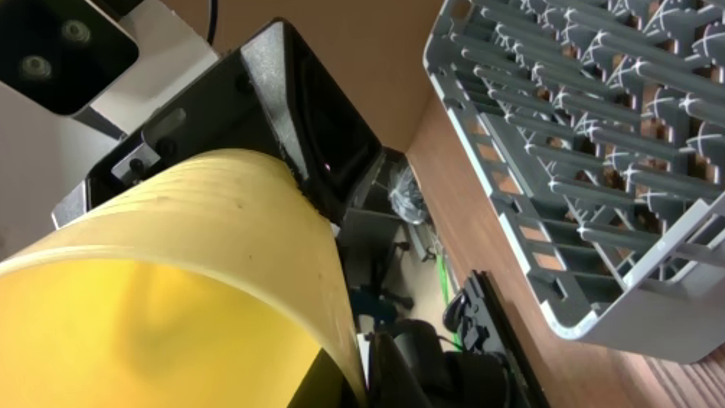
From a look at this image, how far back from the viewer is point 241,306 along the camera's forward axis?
14.1cm

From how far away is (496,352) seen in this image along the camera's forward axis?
51.3 centimetres

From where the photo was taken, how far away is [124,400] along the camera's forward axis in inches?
4.66

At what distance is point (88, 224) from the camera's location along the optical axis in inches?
3.16

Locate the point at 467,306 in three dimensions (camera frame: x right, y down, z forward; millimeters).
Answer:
(130, 126, 586)

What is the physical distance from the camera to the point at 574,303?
13.57 inches

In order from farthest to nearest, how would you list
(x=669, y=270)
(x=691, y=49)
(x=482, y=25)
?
(x=482, y=25), (x=691, y=49), (x=669, y=270)

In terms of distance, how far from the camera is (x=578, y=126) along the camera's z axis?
1.503ft

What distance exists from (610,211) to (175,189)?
1.296 feet

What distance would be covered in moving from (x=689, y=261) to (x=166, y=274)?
28.3 centimetres

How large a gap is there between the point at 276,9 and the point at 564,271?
579mm

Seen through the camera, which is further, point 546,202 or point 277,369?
point 546,202

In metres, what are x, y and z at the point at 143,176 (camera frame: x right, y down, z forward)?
(-0.089, -0.011, 0.190)

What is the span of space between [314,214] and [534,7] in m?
0.521

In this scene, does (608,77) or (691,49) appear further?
(608,77)

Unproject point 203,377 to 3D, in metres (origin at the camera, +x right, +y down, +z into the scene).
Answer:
(-0.044, 0.048, 0.131)

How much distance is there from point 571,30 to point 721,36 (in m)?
0.162

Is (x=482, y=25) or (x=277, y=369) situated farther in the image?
(x=482, y=25)

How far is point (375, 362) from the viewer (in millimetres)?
78

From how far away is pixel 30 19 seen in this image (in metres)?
0.146

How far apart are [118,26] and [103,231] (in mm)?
117

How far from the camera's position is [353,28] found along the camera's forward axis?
0.754 m

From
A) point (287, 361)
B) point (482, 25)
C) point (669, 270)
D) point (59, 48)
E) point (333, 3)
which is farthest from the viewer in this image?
point (333, 3)
